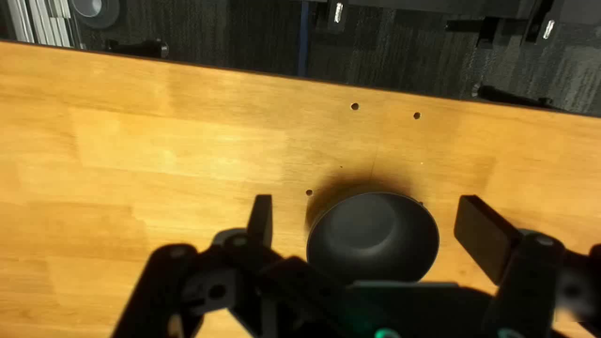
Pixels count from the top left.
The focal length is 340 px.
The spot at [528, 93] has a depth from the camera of 128.6 centimetres.
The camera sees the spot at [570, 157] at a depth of 46.8 centimetres.
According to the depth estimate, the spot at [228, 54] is 117.9 centimetres from the camera.
